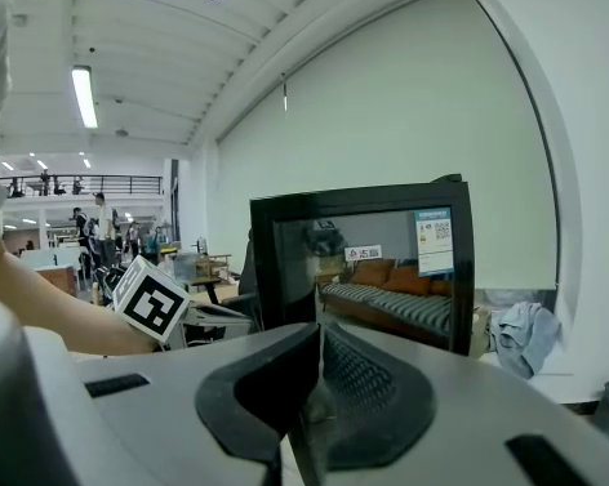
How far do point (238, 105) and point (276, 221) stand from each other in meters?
2.515

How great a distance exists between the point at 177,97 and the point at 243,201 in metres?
1.793

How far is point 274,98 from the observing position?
1.760 meters

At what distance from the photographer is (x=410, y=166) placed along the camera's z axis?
0.958 meters

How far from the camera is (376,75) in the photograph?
983mm

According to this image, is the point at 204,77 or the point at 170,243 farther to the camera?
the point at 170,243

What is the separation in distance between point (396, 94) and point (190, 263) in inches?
120.02

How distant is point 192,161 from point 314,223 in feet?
12.810

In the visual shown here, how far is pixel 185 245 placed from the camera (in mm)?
4072

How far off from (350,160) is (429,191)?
1.083m

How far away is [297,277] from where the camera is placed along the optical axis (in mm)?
322

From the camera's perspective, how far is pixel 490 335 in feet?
1.935

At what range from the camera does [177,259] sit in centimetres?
253.0

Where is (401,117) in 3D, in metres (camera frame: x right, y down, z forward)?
(0.571, -0.747, 0.935)

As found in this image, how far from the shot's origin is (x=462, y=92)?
2.150 ft

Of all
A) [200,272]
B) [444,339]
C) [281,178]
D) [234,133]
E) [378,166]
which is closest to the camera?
[444,339]

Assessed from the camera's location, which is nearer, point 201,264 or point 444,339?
point 444,339

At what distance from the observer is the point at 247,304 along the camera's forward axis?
120.0 centimetres

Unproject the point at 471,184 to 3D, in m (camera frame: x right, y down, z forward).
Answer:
(0.836, -0.283, 0.744)

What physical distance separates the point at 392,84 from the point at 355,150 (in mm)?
505

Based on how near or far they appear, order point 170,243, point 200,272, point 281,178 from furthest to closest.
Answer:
point 170,243, point 200,272, point 281,178

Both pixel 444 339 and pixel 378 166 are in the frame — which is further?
pixel 378 166

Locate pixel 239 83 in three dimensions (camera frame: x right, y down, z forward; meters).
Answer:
(-0.800, -1.812, 1.792)
